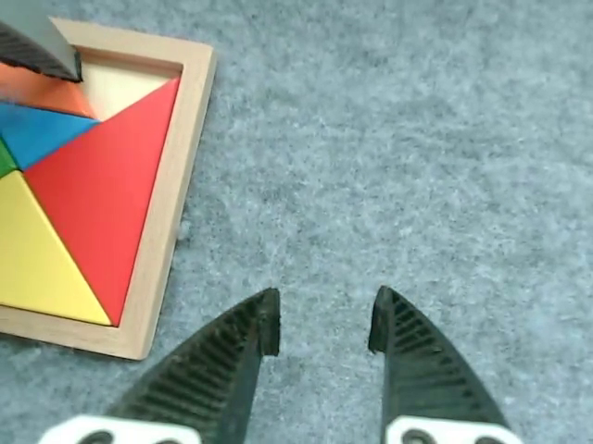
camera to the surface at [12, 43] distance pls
Approximately 12.9 centimeters.

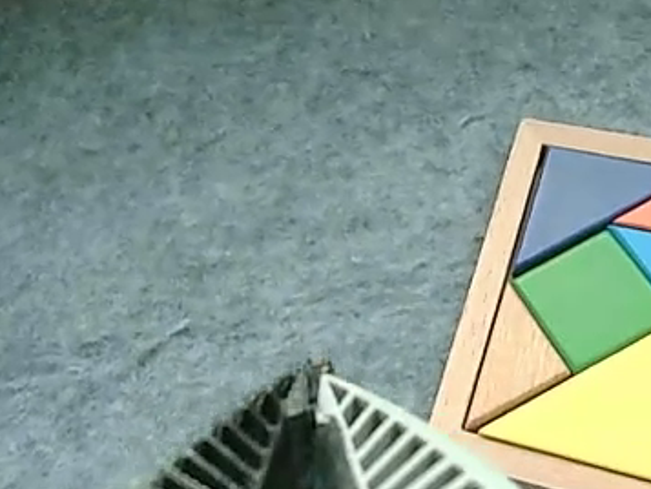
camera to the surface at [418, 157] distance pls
Approximately 29.0 centimeters.

